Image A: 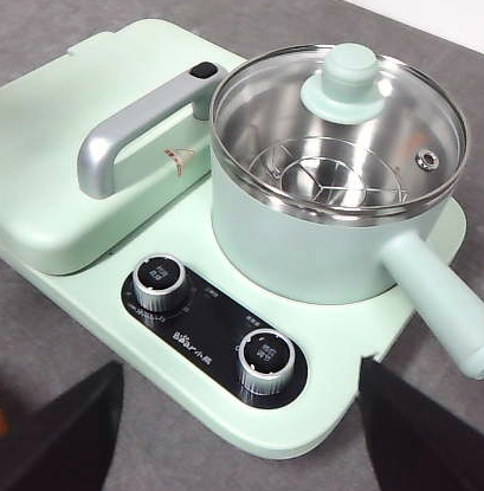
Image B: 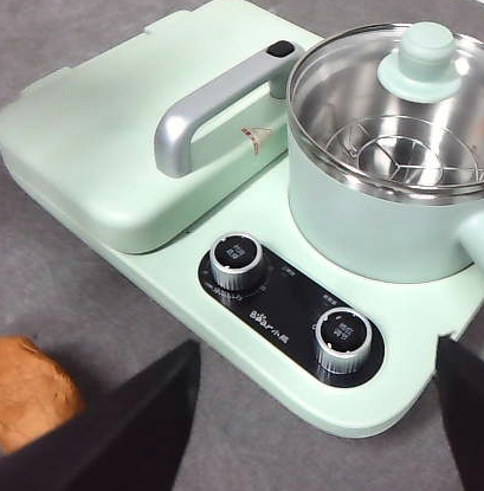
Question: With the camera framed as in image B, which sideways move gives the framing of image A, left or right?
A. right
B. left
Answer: A

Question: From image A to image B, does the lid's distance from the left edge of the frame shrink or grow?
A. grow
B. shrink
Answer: A

